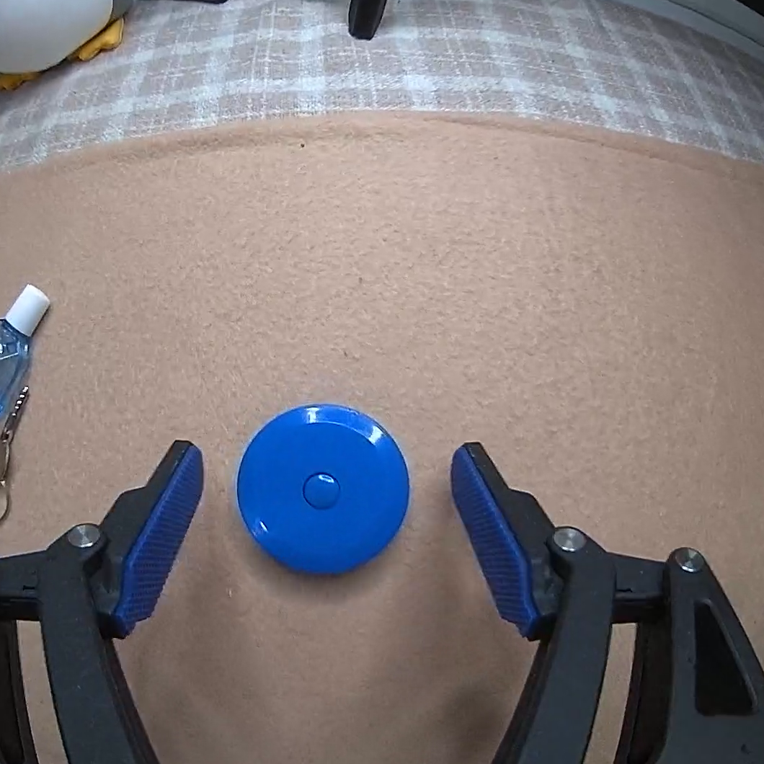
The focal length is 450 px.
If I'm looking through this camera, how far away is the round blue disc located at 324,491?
0.119 m or so.
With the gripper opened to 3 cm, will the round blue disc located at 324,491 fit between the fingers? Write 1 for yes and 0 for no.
0
